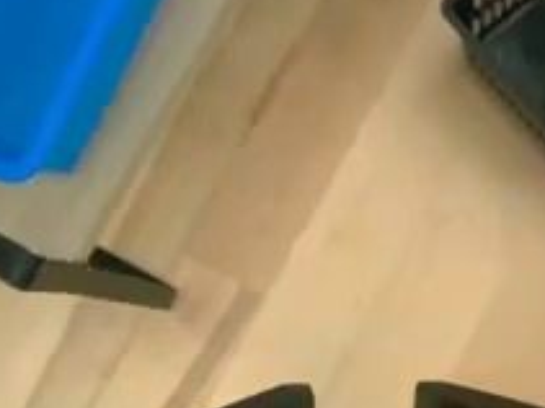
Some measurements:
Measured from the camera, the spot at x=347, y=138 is 16.3 inches away.
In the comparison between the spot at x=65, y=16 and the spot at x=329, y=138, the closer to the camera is the spot at x=65, y=16.
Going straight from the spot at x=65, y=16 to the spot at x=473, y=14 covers 8.1 inches.
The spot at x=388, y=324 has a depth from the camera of 15.5 inches.
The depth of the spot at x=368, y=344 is 15.4 inches.
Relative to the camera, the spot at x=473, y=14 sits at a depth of 15.6 inches.
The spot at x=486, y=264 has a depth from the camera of 15.6 inches.
